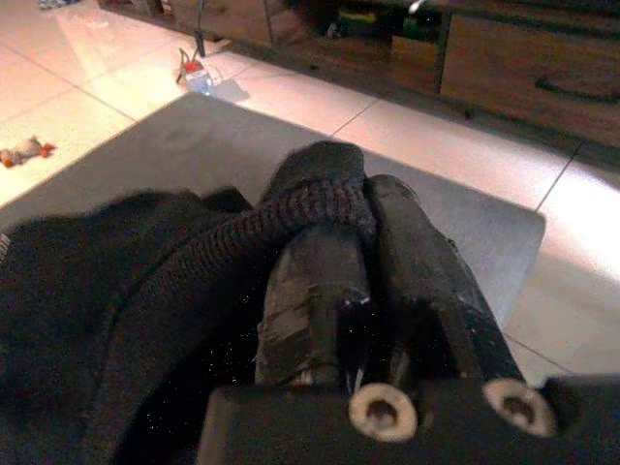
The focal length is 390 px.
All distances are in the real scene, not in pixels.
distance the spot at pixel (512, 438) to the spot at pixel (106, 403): 8 cm
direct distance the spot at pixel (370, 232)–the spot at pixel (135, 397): 6 cm
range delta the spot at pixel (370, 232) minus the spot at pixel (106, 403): -2 cm
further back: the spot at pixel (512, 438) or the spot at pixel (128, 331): the spot at pixel (128, 331)
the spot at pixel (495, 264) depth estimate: 35 cm
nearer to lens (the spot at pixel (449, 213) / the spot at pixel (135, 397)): the spot at pixel (135, 397)
